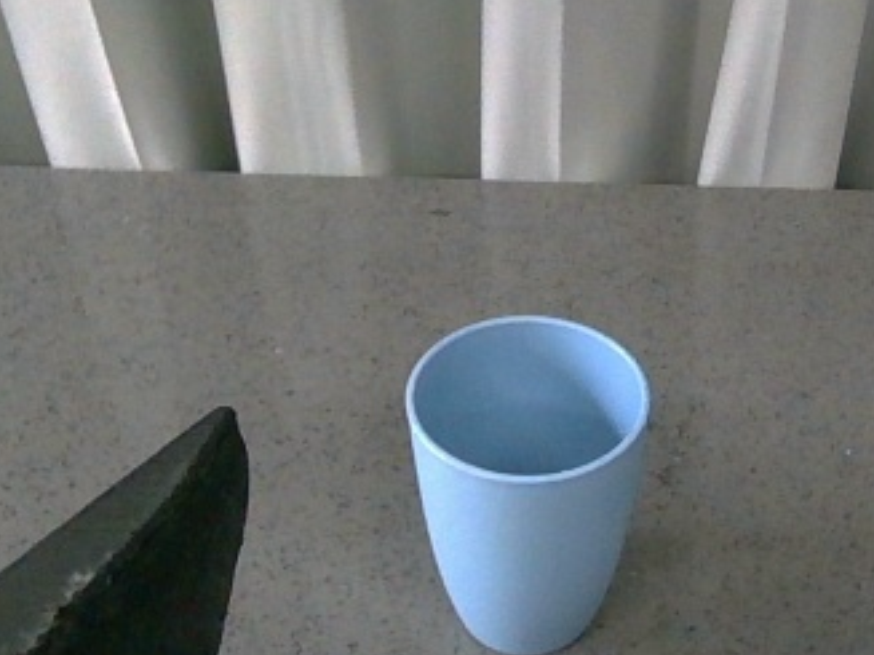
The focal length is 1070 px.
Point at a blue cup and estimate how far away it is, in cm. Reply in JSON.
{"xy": [525, 485], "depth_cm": 31.1}
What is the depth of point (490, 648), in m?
0.383
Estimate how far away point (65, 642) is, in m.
0.070
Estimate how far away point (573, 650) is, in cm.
38.3
